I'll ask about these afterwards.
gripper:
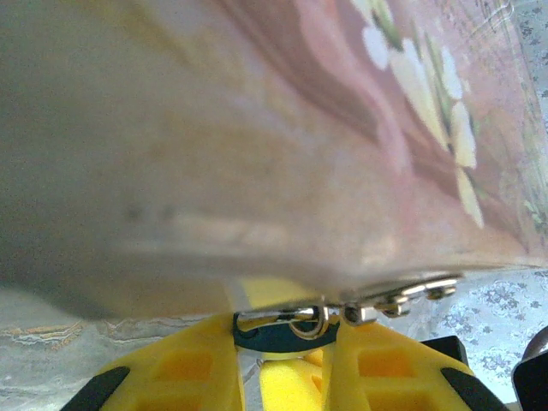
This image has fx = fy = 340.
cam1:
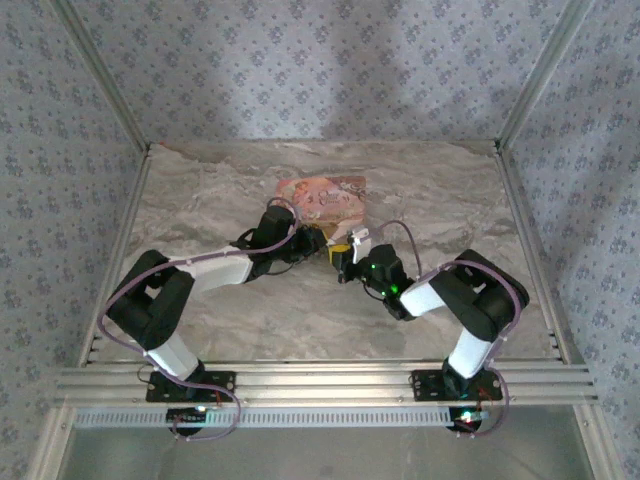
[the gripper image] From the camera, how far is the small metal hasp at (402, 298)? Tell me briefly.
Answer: 5.6cm, roughly.
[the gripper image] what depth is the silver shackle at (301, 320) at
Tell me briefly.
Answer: 6.2cm or so.
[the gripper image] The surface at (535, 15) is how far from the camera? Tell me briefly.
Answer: 56.2cm from the camera.
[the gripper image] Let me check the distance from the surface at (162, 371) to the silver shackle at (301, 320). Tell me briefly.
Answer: Close to 3.2cm.
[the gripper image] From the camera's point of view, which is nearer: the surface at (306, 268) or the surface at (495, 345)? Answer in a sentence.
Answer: The nearer one is the surface at (306, 268).
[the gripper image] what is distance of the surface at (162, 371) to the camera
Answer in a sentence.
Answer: The surface at (162, 371) sits about 6.9cm away.
